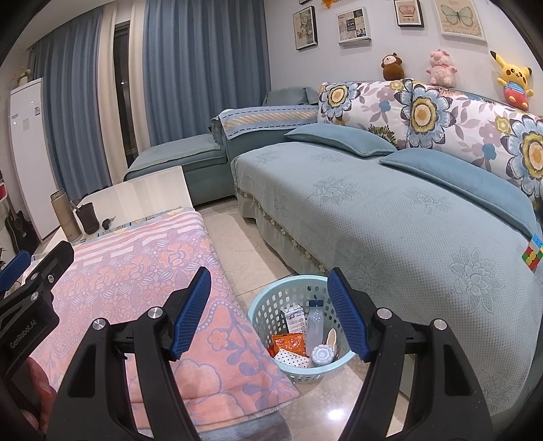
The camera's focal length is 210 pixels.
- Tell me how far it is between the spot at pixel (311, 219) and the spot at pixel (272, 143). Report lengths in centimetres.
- My estimate is 78.4 cm.
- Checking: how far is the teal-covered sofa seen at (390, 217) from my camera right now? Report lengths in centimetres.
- The camera is 43.9 cm from the teal-covered sofa seen at (390, 217).
